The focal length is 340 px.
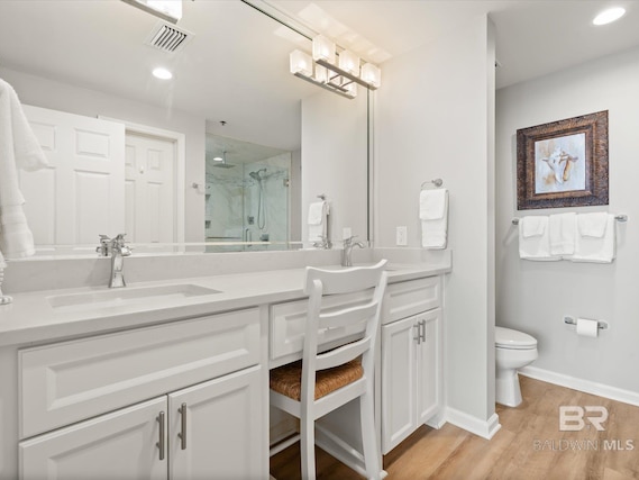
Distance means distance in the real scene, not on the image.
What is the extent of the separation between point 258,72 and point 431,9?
1.00 meters

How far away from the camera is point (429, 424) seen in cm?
196

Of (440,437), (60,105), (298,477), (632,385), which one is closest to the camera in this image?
(60,105)

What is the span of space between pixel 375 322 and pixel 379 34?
175 centimetres

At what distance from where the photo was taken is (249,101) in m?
1.83

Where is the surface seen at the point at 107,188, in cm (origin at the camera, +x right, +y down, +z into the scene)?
(-84, -20, 130)

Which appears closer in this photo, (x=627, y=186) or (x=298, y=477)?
(x=298, y=477)

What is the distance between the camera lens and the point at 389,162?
2.37m

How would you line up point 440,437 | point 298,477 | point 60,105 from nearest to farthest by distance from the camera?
1. point 60,105
2. point 298,477
3. point 440,437

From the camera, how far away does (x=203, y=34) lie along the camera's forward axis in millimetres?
1572

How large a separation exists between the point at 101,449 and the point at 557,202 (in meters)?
2.94

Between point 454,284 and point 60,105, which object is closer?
point 60,105

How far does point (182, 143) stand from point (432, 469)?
1.90 metres

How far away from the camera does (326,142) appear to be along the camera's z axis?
221 cm

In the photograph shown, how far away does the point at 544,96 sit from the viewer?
2586 mm

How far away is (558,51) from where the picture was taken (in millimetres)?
2255

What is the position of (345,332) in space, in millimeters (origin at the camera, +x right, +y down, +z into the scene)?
(103, 370, 1351)

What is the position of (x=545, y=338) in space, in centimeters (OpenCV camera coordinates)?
(171, 75, 258)

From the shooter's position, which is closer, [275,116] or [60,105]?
[60,105]

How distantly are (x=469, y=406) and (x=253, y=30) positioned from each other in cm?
238

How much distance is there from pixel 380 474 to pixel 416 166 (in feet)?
5.63

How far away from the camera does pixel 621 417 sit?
6.67 ft

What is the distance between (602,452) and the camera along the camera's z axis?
5.57 feet
